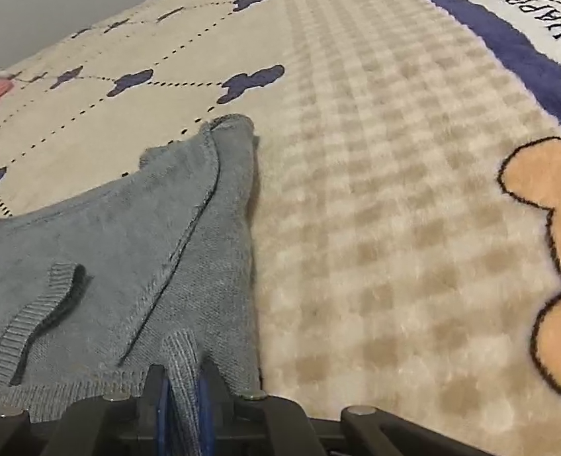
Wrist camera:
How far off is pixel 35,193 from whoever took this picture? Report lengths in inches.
14.9 inches
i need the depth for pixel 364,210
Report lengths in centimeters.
21.2 centimeters
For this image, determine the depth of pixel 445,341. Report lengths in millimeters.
149 millimeters
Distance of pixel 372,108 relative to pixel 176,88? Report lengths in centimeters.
23.8 centimeters
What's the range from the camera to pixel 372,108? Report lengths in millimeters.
279 millimeters
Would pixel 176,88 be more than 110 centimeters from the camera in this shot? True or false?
false
